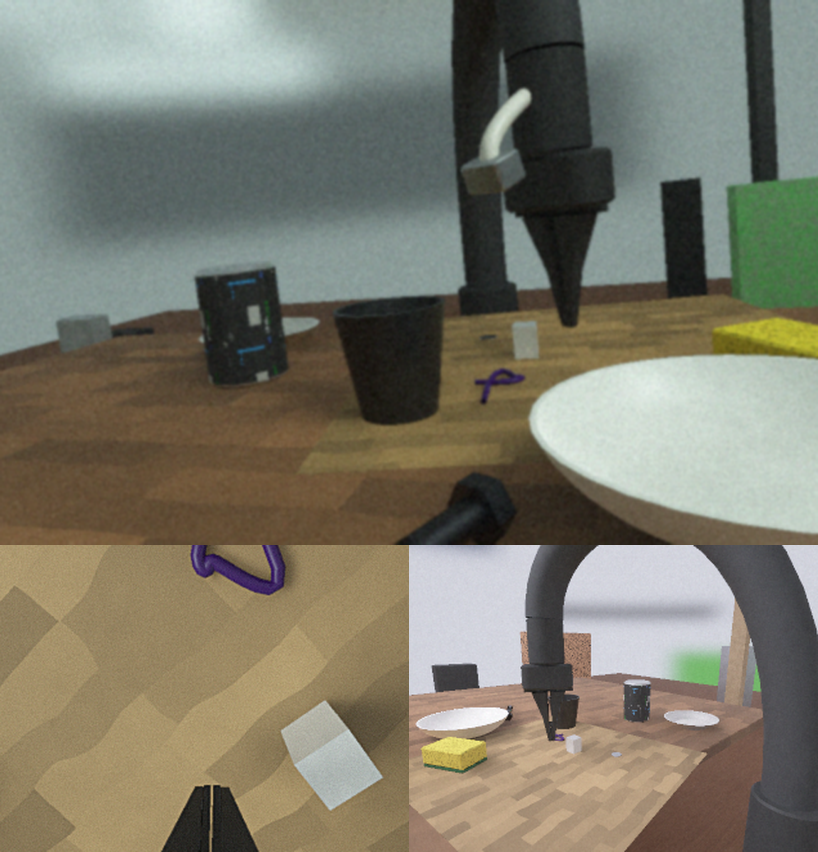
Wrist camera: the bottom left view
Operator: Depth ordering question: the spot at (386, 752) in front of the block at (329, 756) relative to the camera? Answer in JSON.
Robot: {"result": false}
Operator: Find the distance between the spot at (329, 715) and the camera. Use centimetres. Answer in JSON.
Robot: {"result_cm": 15}
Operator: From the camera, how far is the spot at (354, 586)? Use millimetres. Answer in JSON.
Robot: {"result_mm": 145}
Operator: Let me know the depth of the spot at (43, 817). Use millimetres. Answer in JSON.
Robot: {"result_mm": 177}
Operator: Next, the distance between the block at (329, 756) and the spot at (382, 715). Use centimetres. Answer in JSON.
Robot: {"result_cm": 4}
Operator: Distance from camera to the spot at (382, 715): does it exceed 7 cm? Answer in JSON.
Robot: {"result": true}
